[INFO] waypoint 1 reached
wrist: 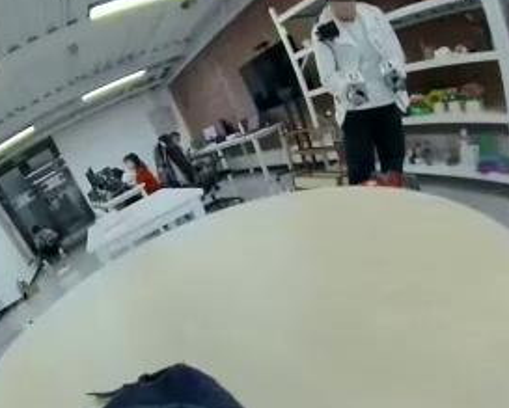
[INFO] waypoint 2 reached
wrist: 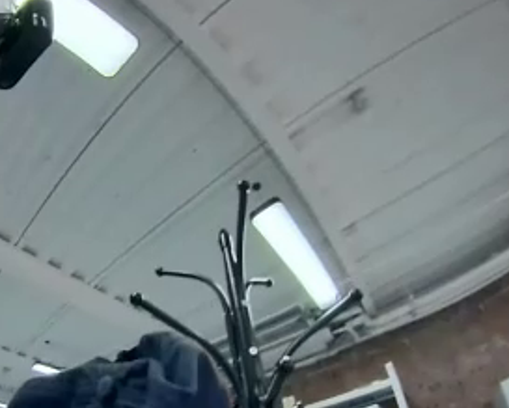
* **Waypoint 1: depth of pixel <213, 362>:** 0.3 m
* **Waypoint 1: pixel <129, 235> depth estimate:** 1.2 m
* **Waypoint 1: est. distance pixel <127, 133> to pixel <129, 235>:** 5.5 m
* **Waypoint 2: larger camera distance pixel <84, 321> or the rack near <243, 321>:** pixel <84, 321>
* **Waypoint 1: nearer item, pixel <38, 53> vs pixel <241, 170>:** pixel <38, 53>
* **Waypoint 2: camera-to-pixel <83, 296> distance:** 2.0 m
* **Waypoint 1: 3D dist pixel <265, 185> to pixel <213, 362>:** 4.1 m
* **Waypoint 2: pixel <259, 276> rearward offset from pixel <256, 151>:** 0.7 m
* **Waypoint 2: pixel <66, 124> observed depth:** 1.4 m
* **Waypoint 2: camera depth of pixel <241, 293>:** 0.5 m
